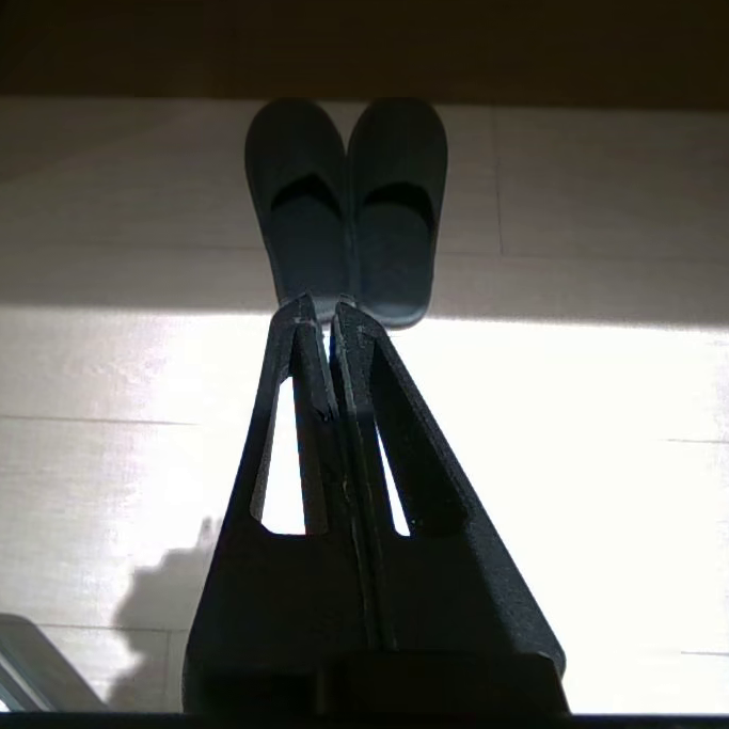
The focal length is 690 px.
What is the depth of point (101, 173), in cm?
77.6
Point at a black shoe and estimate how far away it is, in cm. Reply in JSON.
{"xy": [396, 159], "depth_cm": 70.7}
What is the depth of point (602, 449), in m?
0.67
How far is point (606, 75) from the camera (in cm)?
80.3
